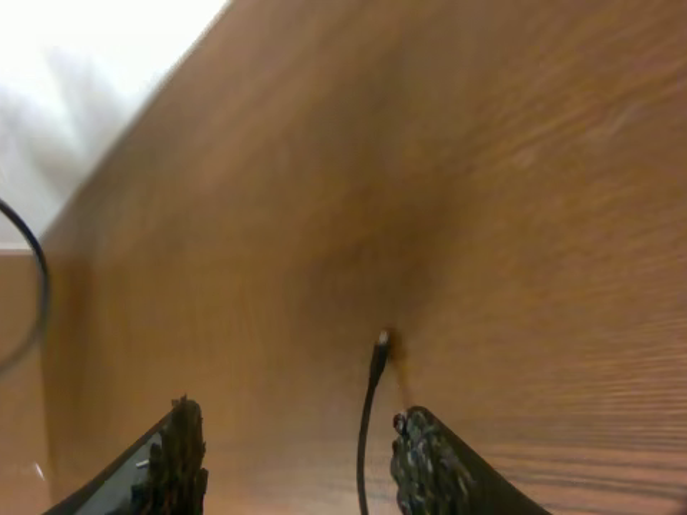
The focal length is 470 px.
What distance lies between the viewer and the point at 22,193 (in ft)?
2.242

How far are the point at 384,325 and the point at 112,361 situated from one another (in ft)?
1.516

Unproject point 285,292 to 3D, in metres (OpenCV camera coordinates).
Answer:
(-0.045, 0.027, 0.354)

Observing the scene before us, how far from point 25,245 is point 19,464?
0.399 m

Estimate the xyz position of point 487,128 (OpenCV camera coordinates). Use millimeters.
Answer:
(74, -67, 246)

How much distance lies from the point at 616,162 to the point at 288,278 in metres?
0.222

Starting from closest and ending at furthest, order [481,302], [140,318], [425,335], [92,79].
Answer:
1. [481,302]
2. [425,335]
3. [92,79]
4. [140,318]

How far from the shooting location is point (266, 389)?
0.368 meters

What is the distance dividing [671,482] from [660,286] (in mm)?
78

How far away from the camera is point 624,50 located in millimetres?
205

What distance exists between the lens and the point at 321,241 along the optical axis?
1.078 feet

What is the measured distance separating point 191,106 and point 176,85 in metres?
0.045

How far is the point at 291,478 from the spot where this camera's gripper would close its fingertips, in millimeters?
288

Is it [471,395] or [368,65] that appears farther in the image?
[368,65]

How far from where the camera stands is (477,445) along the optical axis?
0.248 metres

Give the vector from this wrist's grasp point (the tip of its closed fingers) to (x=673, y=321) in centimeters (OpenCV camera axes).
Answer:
(13.8, -0.9, 9.9)

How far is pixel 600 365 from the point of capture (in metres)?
0.210

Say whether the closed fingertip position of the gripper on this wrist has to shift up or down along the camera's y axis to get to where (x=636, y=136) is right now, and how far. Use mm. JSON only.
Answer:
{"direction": "up", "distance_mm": 85}

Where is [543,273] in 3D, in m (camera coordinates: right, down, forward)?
(0.094, 0.008, 0.227)

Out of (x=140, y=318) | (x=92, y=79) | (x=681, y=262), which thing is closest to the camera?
(x=681, y=262)

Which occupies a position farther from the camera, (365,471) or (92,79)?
(92,79)

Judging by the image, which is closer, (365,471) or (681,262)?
(681,262)

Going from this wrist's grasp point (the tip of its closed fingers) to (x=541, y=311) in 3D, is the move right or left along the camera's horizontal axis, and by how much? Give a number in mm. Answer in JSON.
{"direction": "right", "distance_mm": 101}

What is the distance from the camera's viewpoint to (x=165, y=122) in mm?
496

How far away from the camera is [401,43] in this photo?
0.283 m

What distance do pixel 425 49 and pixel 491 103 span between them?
0.057 metres

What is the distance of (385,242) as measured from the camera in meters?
0.290
